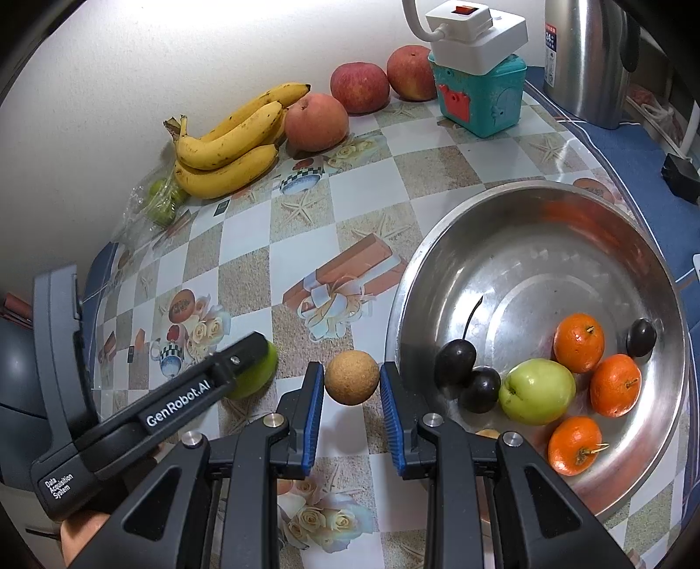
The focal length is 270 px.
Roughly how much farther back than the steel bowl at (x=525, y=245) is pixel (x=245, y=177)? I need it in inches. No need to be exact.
Something like 5 in.

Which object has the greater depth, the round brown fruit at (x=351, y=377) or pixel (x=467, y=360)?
Pixel (x=467, y=360) is farther.

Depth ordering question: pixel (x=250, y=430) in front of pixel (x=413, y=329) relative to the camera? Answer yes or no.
Yes.

